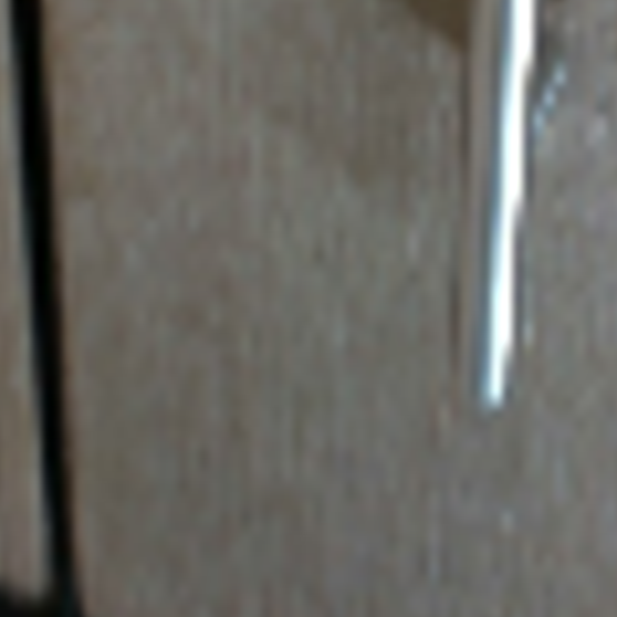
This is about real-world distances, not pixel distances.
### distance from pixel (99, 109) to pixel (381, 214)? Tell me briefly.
Roughly 56 millimeters in a straight line.

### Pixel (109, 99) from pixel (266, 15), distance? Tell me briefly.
Close to 35 millimeters.

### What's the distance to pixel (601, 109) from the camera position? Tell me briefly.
216 millimeters.

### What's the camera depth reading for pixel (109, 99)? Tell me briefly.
About 245 millimeters from the camera.

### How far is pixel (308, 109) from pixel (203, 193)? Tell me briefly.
Estimated: 26 millimeters.

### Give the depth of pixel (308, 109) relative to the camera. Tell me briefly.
Somewhere near 233 millimeters.

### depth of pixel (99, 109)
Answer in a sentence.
It's roughly 246 millimeters from the lens.

